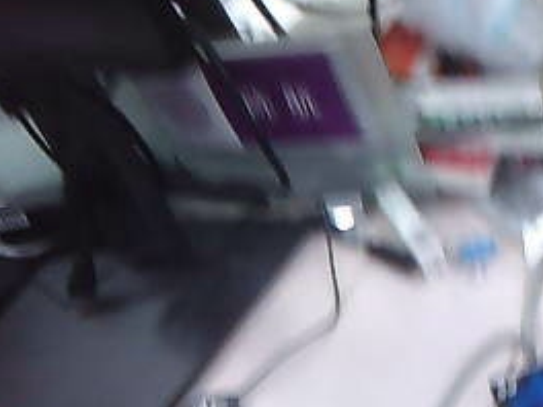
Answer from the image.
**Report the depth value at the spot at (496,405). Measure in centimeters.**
about 52.4cm

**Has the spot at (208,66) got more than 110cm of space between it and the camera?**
nope

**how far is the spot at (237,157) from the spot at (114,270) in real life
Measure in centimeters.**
about 15.1cm

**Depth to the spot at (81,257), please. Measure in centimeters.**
about 79.2cm

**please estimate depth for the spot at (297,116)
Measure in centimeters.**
about 71.4cm

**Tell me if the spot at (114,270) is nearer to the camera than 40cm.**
nope

